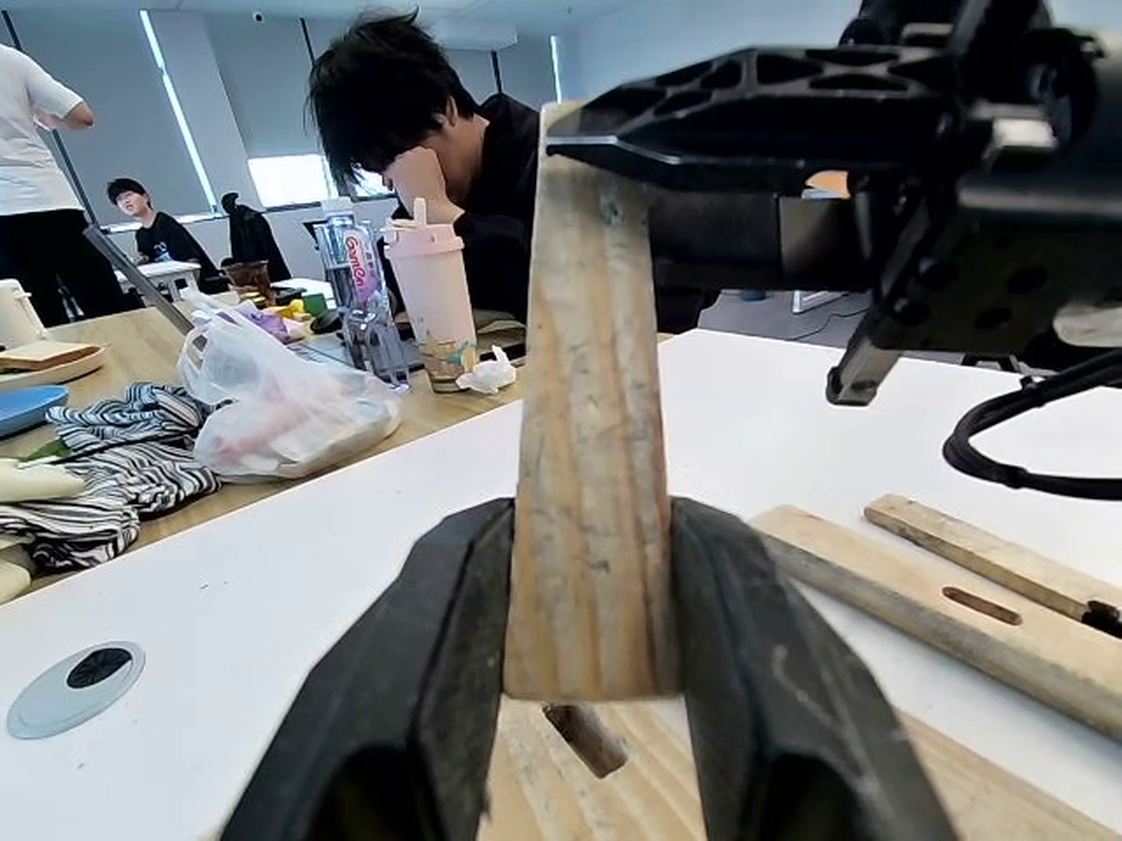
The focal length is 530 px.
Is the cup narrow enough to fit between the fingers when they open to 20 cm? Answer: yes
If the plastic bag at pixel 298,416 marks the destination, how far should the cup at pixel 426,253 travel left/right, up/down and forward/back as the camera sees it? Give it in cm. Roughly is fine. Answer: 8 left, then 20 down, then 13 back
